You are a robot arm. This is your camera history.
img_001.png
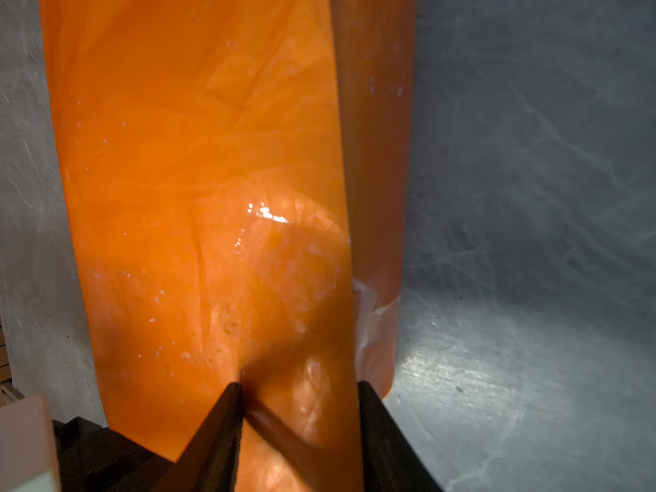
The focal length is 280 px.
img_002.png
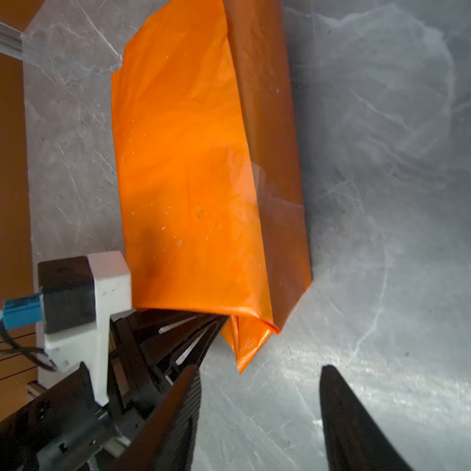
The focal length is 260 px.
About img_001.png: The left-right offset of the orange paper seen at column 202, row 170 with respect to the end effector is 1.0 in to the left.
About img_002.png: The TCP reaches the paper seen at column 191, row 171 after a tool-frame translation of 1.6 in to the left, 1.6 in up and 4.2 in forward.
